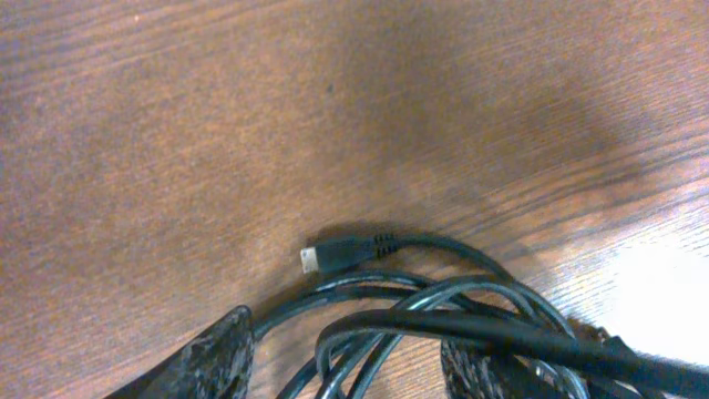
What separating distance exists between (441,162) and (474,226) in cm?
3.6

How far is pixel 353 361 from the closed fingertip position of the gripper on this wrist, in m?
0.06

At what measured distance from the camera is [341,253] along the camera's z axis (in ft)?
0.55

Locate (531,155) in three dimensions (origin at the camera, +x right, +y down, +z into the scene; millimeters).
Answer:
(90, -23, 183)

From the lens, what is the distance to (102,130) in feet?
0.57

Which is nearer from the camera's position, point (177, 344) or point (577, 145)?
point (177, 344)

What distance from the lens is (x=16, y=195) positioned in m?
0.17

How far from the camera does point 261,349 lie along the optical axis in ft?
0.54

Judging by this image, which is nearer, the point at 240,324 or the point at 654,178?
the point at 240,324

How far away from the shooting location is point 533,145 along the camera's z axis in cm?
18.4

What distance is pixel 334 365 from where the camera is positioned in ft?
0.50

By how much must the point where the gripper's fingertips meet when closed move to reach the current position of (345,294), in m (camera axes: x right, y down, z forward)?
(-0.004, 0.009, 0.070)

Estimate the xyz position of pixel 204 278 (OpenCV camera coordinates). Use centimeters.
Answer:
(-7.1, 3.7, 16.8)

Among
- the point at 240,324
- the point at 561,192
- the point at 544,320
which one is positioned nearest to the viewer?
the point at 240,324

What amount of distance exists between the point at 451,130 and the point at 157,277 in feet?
0.52

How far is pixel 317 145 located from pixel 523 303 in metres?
0.12

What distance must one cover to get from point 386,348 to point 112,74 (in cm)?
18.5

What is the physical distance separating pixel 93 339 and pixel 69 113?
10.9 centimetres

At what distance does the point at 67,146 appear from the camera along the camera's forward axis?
6.83 inches

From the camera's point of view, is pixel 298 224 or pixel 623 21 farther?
pixel 623 21

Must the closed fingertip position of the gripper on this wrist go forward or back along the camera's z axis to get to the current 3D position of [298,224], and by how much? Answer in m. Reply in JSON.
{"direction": "forward", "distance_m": 0.078}

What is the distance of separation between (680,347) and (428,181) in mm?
147

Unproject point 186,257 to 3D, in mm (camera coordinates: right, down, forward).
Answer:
(-80, 27, 169)

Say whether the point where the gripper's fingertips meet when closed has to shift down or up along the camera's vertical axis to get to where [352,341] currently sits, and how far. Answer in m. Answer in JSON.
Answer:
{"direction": "down", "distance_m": 0.023}

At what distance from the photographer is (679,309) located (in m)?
0.18

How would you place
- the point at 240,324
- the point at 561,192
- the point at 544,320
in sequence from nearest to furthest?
1. the point at 240,324
2. the point at 544,320
3. the point at 561,192

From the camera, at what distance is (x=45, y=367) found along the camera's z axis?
161 mm
